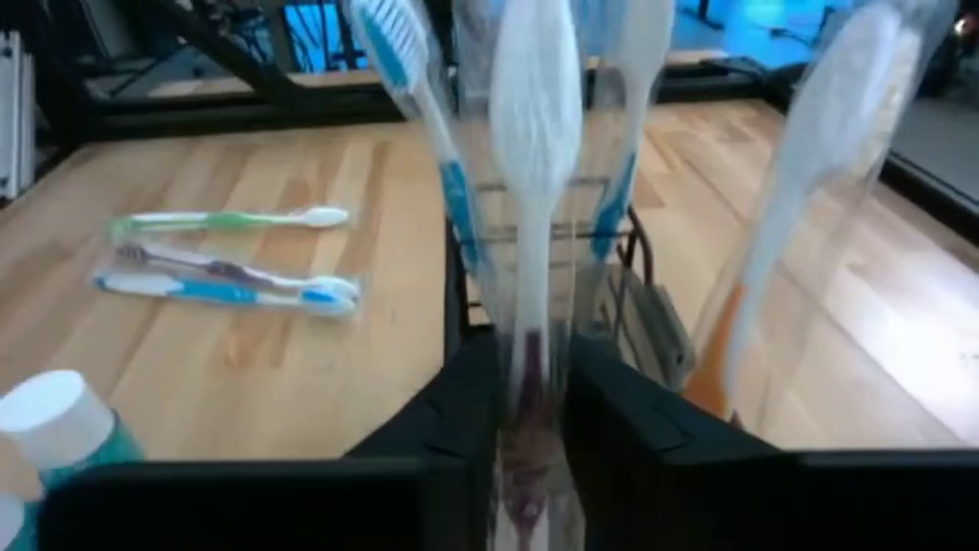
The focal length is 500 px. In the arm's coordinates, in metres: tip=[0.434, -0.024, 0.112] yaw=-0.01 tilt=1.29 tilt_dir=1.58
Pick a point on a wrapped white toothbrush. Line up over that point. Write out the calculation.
Wrapped white toothbrush: pixel (533, 106)
Where the gripper would land: (534, 357)
Gap right in the picture ≈ 0.001 m
Gap up in the picture ≈ 0.012 m
Picture right, in the arm's axes = (cos(yaw), sin(yaw)) = (cos(-0.01), sin(-0.01)) = (1.000, -0.010)
Picture up, in the arm's axes = (-sin(yaw), cos(yaw)) = (0.010, 1.000)
Move = gap right × picture right + gap up × picture up = 0.001 × (1.000, -0.010) + 0.012 × (0.010, 1.000) = (0.001, 0.012) m
Goal = tip + move = (0.434, -0.024) + (0.001, 0.012) = (0.435, -0.012) m
Length of the move = √(0.001² + 0.012²) = 0.012 m
Lined up to begin with (within 0.02 m)? 0.012 < 0.02, so yes
